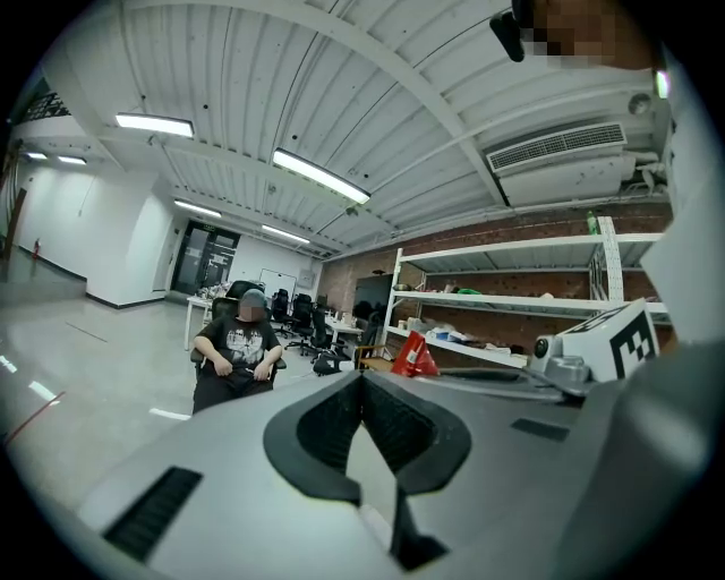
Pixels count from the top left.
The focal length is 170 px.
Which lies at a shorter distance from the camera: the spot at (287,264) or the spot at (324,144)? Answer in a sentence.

Weighing the spot at (287,264) against the spot at (324,144) for camera distance, the nearer is the spot at (324,144).

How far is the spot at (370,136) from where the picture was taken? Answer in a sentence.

In camera coordinates, the spot at (370,136) has a depth of 1.40 m.

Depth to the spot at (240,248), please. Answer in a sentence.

Judging by eye, the spot at (240,248) is 4.10 m from the camera.

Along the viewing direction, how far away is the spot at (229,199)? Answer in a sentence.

The camera depth at the spot at (229,199) is 3.02 m.

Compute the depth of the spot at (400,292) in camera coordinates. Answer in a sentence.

Along the camera's viewing axis, the spot at (400,292) is 1.87 m out.

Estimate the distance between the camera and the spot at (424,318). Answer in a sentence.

Looking through the camera, the spot at (424,318) is about 1.93 m away.

